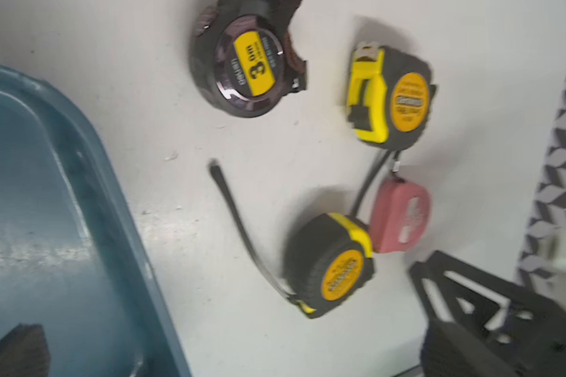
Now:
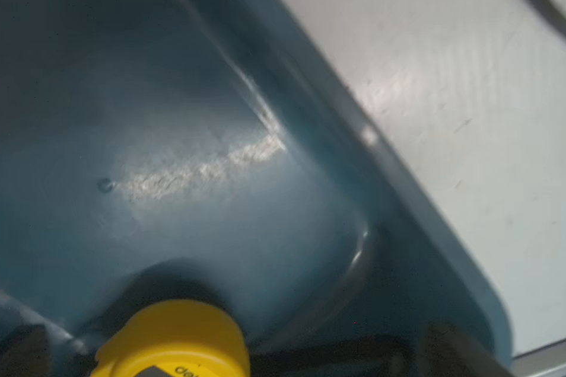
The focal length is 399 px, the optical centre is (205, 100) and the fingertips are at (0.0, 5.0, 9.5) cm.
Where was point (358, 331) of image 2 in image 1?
out of view
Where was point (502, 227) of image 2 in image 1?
[215, 366]
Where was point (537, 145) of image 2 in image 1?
[238, 320]
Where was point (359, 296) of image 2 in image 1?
out of view
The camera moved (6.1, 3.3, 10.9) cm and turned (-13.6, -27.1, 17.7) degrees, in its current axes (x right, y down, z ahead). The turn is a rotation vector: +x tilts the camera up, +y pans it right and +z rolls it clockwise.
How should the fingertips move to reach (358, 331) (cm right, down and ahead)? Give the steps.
Match in image 1: out of view, so can't triangulate
Depth ≈ 17.2 cm
Right of the camera ≈ 6.5 cm
Down from the camera ≈ 9.3 cm
From the fingertips = (right, down, depth) − fingertips = (6.5, 9.3, 17.2) − (0.0, 5.0, 9.5) = (6.5, 4.3, 7.7) cm
Between the fingers? no
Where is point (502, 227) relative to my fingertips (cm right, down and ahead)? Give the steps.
Match in image 1: (215, 366)
Lens distortion: small, but non-square pixels can throw off triangulation
Depth ≈ 18.4 cm
Right of the camera ≈ 13.6 cm
Down from the camera ≈ 5.5 cm
From the fingertips = (right, down, depth) − fingertips = (13.6, 5.5, 18.4) − (0.0, 5.0, 9.5) = (13.6, 0.5, 8.9) cm
Between the fingers? no
